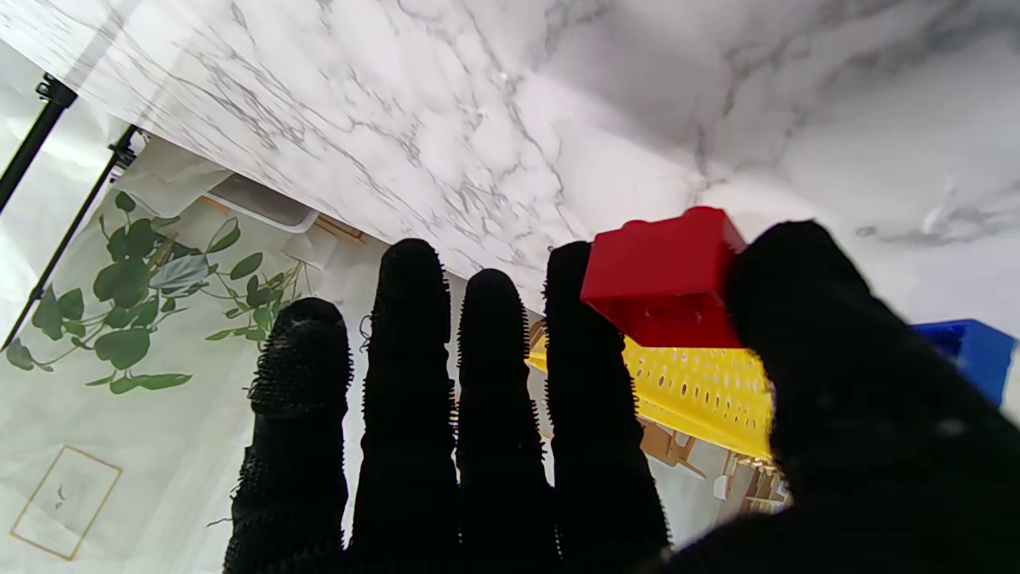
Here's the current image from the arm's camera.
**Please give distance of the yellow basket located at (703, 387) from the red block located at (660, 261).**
192 mm

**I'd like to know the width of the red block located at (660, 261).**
28 mm

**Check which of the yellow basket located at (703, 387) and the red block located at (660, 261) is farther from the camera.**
The yellow basket

